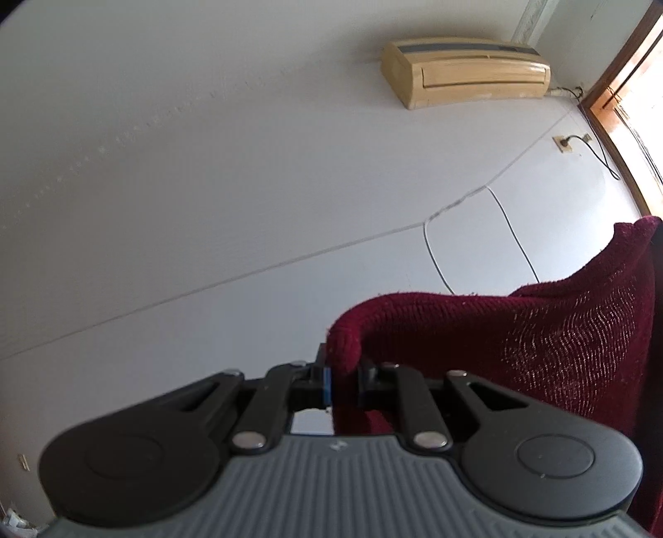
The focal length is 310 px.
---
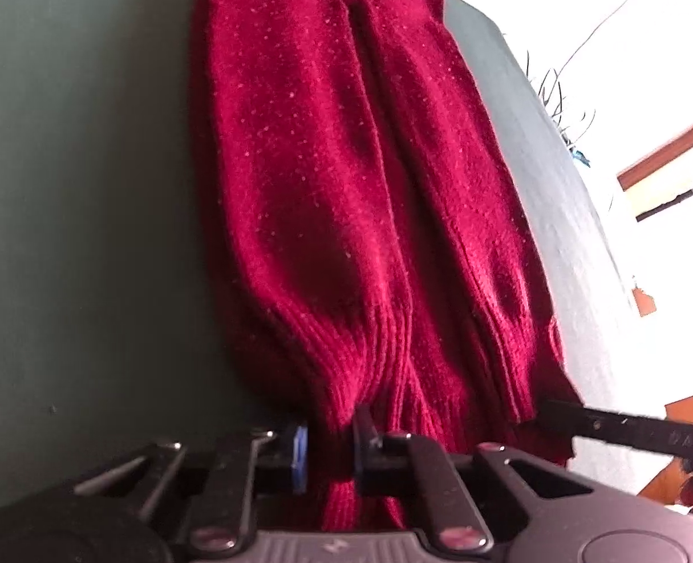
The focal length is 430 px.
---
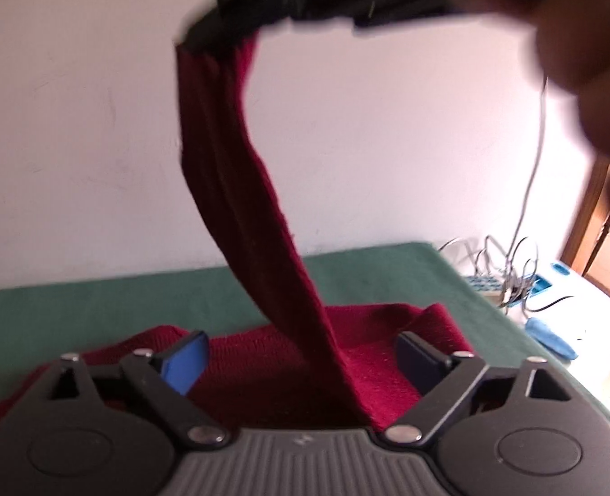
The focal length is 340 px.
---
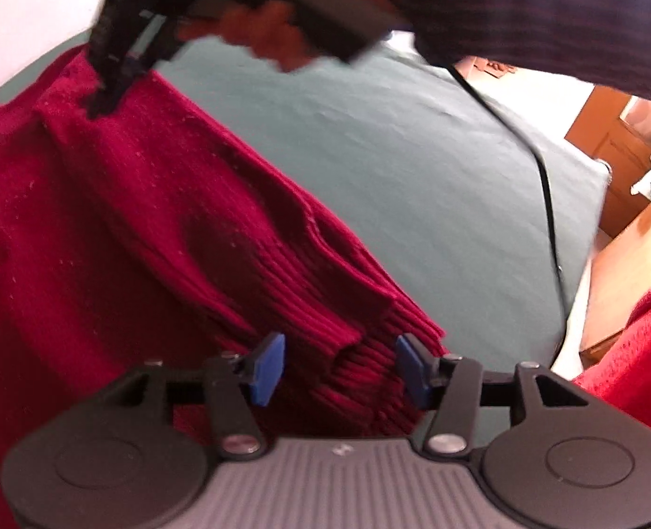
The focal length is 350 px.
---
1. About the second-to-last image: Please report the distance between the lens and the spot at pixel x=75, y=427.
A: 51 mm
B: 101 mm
A
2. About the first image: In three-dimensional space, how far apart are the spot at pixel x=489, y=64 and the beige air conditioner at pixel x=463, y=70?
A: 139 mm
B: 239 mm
A
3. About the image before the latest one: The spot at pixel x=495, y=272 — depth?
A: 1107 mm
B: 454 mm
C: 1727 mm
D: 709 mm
D
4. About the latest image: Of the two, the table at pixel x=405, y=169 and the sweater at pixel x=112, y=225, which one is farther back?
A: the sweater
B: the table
B
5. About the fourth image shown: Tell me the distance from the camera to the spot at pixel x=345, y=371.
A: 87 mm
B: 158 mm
B
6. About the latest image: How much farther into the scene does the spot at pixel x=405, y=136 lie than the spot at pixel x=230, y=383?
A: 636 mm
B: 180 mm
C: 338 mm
B
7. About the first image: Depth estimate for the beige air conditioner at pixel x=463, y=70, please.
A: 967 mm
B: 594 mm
A
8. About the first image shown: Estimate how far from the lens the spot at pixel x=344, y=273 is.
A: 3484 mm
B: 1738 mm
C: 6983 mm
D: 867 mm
D
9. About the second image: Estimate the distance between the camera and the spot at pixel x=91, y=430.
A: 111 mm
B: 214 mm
A
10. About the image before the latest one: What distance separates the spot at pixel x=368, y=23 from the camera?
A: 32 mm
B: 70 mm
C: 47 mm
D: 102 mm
D
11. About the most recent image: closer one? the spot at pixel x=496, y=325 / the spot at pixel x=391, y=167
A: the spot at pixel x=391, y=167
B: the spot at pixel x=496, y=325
B
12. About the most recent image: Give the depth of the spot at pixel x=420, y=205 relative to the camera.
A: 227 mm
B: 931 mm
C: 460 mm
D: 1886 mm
A
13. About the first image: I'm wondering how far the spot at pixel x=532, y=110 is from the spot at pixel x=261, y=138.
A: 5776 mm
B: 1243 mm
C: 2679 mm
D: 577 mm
B
